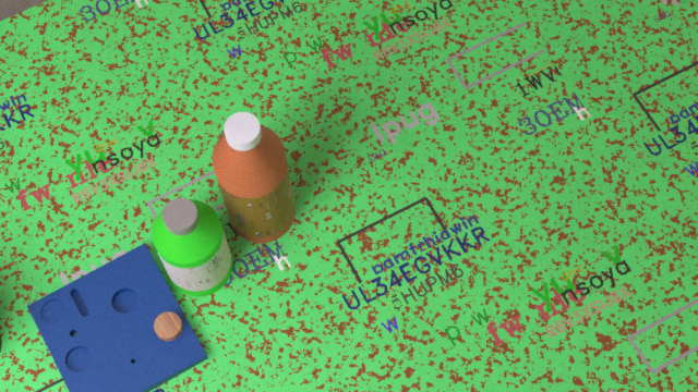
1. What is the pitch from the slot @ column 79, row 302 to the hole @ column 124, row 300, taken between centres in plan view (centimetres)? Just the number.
4.2
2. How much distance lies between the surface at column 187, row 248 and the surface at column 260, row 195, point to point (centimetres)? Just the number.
7.8
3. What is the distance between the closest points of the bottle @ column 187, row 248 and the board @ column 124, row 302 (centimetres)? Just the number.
0.5
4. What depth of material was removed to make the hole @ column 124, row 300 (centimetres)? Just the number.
0.9
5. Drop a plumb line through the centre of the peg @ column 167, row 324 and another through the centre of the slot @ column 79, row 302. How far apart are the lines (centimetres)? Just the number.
8.9
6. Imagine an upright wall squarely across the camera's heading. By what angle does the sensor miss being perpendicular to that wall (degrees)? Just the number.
24
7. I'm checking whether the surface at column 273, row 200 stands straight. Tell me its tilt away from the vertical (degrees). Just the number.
0
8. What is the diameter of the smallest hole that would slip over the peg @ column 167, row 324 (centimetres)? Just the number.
2.5
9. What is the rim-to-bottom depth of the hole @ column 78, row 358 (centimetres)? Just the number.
0.6
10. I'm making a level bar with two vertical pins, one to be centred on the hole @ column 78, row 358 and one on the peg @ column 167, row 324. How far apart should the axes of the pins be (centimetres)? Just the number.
8.6
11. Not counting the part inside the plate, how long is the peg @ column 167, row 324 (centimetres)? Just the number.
0.9
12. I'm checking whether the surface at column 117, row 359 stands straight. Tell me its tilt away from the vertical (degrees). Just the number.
90
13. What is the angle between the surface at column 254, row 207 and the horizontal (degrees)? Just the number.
90
